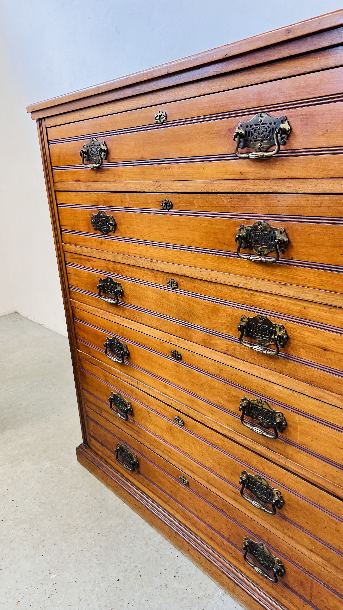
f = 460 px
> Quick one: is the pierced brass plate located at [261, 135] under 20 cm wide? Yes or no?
yes
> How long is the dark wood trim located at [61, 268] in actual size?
approximately 93.4 cm
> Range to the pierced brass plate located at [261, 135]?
approximately 78.4 cm
